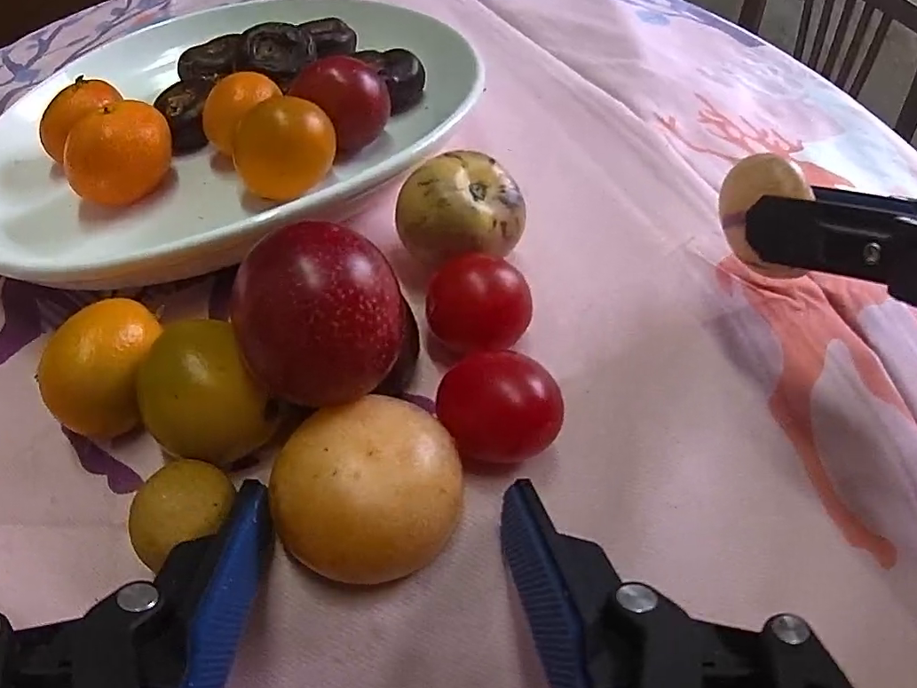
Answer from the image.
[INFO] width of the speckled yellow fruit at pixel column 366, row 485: 4.1 centimeters
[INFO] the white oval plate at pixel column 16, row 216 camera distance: 20.3 centimeters
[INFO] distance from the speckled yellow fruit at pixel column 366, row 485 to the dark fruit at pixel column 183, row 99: 20.2 centimeters
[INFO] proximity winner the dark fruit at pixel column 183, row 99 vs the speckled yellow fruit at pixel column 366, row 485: the speckled yellow fruit
